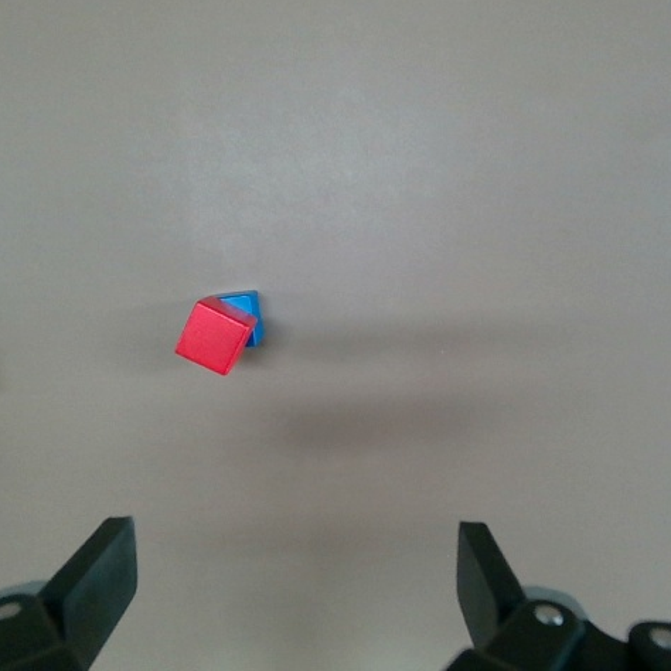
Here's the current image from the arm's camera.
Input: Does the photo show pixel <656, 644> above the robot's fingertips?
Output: No.
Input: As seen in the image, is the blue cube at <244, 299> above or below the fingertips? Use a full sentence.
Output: The blue cube at <244, 299> appears above the fingertips in the image.
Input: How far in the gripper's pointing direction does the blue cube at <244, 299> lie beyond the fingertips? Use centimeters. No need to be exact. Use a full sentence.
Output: Looking down the gripper's axis, the fingertips are behind the blue cube at <244, 299> by 35 cm.
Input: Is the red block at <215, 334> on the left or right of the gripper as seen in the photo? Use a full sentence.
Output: To center on the red block at <215, 334>, the arm must translate left.
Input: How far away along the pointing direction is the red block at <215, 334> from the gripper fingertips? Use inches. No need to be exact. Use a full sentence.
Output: Ignoring sideways offset, the red block at <215, 334> is ahead of the fingertips along the gripper's pointing direction by 12 in.
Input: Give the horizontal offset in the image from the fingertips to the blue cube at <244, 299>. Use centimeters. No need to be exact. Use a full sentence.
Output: To be in line with the blue cube at <244, 299>, the fingertips should slide 7 cm left.
